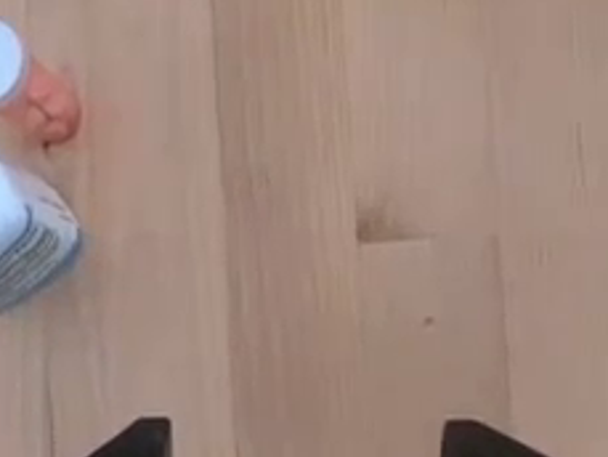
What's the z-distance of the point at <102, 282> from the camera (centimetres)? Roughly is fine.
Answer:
About 31 cm.
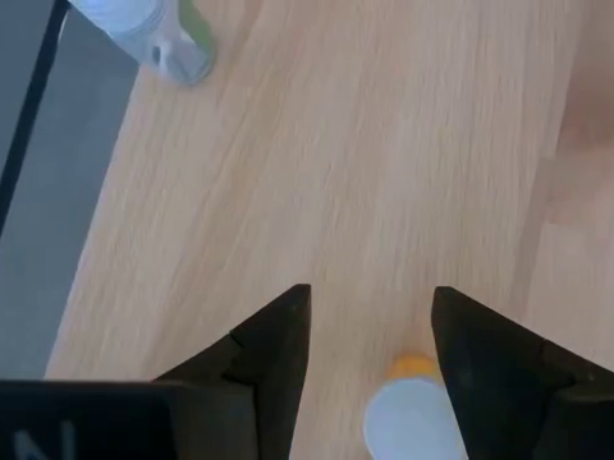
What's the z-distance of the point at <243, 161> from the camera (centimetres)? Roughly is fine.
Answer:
About 19 cm.
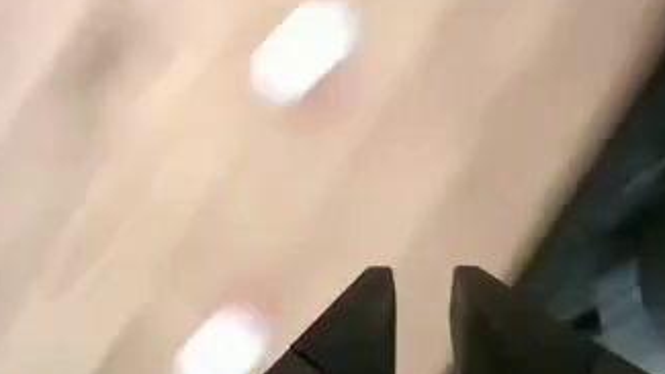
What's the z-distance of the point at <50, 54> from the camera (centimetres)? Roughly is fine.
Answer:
About 30 cm.
